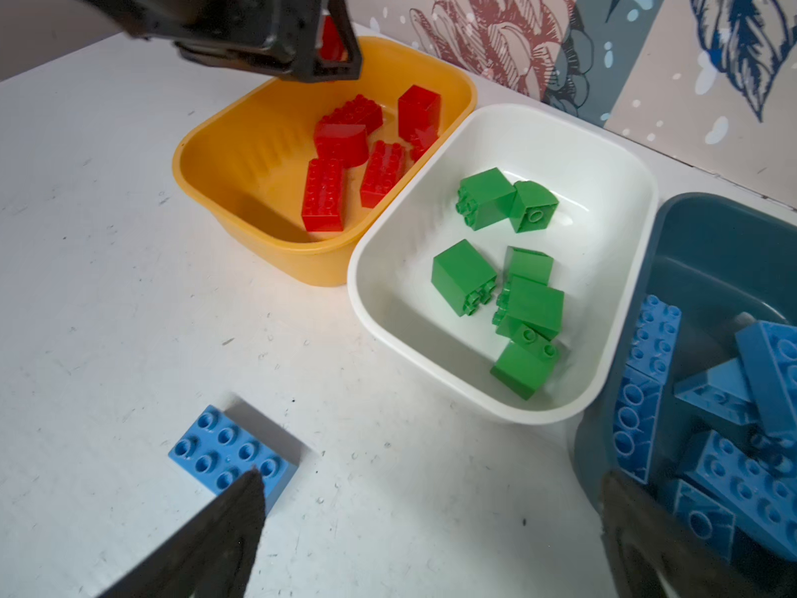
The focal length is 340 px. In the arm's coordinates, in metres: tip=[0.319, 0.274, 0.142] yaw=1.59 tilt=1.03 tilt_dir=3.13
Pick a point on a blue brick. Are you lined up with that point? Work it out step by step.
Blue brick: at (216, 451)
Where the gripper would land if lowered vertically: (420, 504)
Offset right in the image ≈ -0.120 m
Offset up in the image ≈ 0.024 m
Image right, in the arm's axes = (cos(yaw), sin(yaw)) = (cos(1.59), sin(1.59)) = (-0.019, 1.000)
Image up, in the arm's axes = (-sin(yaw), cos(yaw)) = (-1.000, -0.019)
Move = offset right × image right + offset up × image up = -0.120 × (-0.019, 1.000) + 0.024 × (-1.000, -0.019) = (-0.022, -0.120) m
New position = tip + move = (0.319, 0.274) + (-0.022, -0.120) = (0.297, 0.154) m
Distance to move = √((-0.022)² + (-0.120)²) = 0.122 m
Lined up (within 0.02 m)? 0.122 ≥ 0.02, so no
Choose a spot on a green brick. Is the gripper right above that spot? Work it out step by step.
Green brick: at (465, 277)
Where the gripper would land if lowered vertically: (420, 504)
Offset right in the image ≈ 0.032 m
Offset up in the image ≈ 0.131 m
Image right, in the arm's axes = (cos(yaw), sin(yaw)) = (cos(1.59), sin(1.59)) = (-0.019, 1.000)
Image up, in the arm's axes = (-sin(yaw), cos(yaw)) = (-1.000, -0.019)
Move = offset right × image right + offset up × image up = 0.032 × (-0.019, 1.000) + 0.131 × (-1.000, -0.019) = (-0.132, 0.030) m
New position = tip + move = (0.319, 0.274) + (-0.132, 0.030) = (0.187, 0.304) m
Distance to move = √((-0.132)² + 0.030²) = 0.135 m
Lined up (within 0.02 m)? 0.135 ≥ 0.02, so no
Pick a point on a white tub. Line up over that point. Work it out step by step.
White tub: at (595, 237)
Where the gripper would land if lowered vertically: (420, 504)
Offset right in the image ≈ 0.161 m
Offset up in the image ≈ 0.198 m
Image right, in the arm's axes = (cos(yaw), sin(yaw)) = (cos(1.59), sin(1.59)) = (-0.019, 1.000)
Image up, in the arm's axes = (-sin(yaw), cos(yaw)) = (-1.000, -0.019)
Move = offset right × image right + offset up × image up = 0.161 × (-0.019, 1.000) + 0.198 × (-1.000, -0.019) = (-0.201, 0.157) m
New position = tip + move = (0.319, 0.274) + (-0.201, 0.157) = (0.118, 0.431) m
Distance to move = √((-0.201)² + 0.157²) = 0.255 m
Lined up already (within 0.02 m)? 0.255 ≥ 0.02, so no
